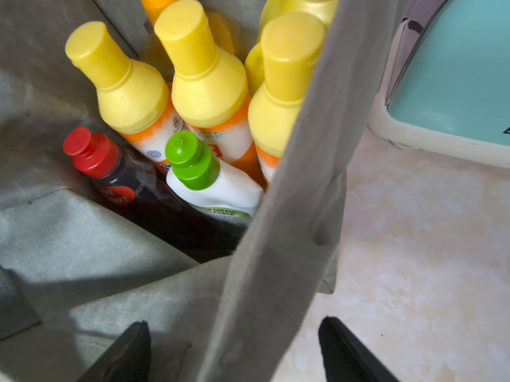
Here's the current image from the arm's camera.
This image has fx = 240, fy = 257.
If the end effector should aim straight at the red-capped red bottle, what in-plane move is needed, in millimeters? Left 92 mm / up 20 mm.
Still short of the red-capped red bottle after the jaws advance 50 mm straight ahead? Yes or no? Yes.
